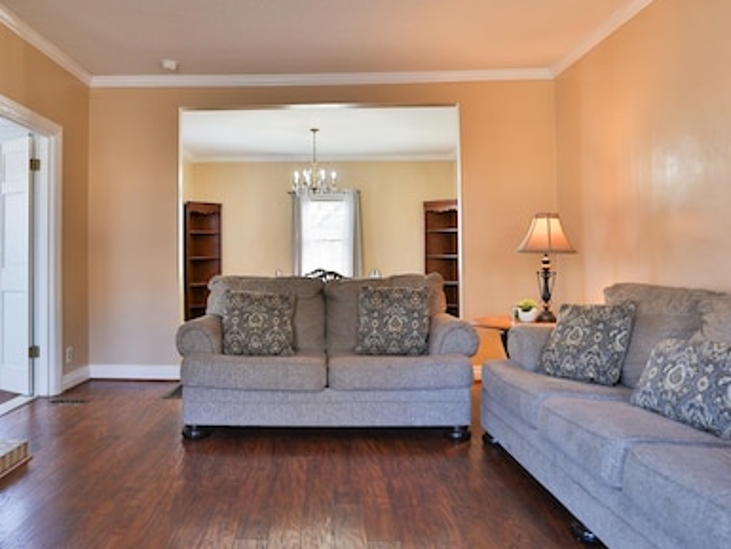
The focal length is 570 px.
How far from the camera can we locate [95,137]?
477 centimetres

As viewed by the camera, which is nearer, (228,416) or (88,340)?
(228,416)

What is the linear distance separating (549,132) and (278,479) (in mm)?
3620

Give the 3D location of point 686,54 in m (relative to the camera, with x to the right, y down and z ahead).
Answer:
(1.70, -1.18, 3.21)

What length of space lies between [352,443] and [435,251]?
4.86m

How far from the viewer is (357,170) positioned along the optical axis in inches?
327

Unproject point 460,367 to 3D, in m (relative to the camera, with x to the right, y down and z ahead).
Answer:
(0.54, 0.54, 3.44)

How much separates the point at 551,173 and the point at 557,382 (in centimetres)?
260

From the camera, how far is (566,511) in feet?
8.12

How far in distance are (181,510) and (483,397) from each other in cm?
179

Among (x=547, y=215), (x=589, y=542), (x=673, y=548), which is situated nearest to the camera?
(x=673, y=548)

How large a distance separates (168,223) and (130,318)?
88cm

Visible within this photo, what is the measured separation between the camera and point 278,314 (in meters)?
3.66

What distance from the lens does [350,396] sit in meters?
3.39

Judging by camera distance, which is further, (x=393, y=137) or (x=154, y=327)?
(x=393, y=137)

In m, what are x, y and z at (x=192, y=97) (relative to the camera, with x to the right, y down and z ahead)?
(-1.49, -1.52, 4.80)

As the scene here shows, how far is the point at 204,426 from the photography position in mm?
3429

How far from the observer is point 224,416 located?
3.36 m

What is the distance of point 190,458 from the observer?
3034 mm

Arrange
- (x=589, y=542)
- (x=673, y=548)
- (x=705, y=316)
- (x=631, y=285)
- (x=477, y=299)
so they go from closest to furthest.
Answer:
(x=673, y=548) → (x=589, y=542) → (x=705, y=316) → (x=631, y=285) → (x=477, y=299)

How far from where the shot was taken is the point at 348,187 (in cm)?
830

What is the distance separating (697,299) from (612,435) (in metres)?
1.15

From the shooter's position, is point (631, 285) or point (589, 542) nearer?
point (589, 542)
